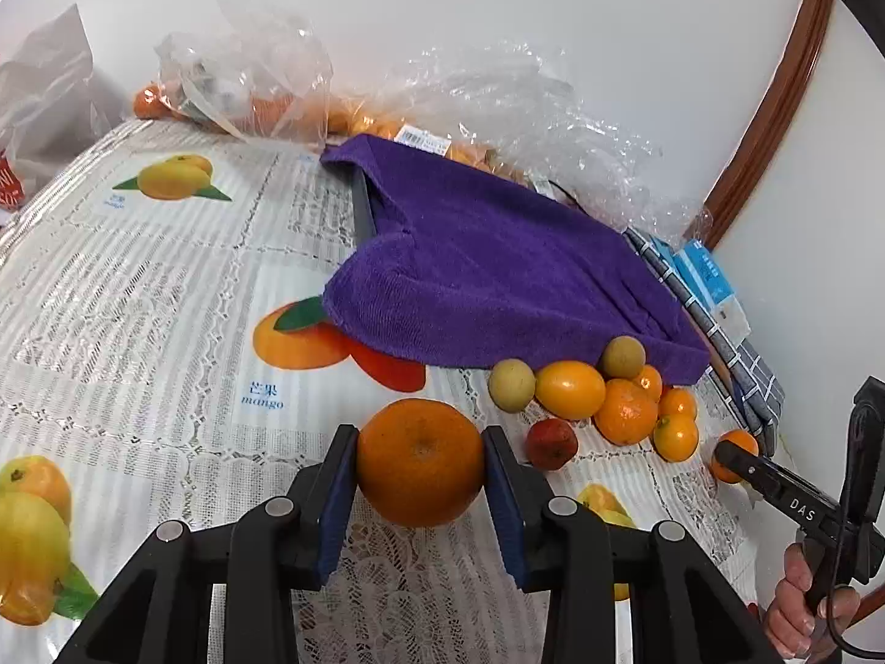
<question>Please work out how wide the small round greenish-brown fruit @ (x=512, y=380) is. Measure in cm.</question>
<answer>2.3 centimetres</answer>
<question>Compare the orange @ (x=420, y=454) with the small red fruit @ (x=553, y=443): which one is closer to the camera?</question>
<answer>That would be the orange.</answer>
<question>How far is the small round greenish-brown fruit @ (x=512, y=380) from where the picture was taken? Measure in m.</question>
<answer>That's 0.174 metres.</answer>
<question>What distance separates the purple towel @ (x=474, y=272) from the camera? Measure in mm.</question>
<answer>About 251 millimetres from the camera.</answer>
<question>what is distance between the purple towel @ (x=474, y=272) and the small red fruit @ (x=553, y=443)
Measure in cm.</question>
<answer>Around 13.3 centimetres, point to point.</answer>
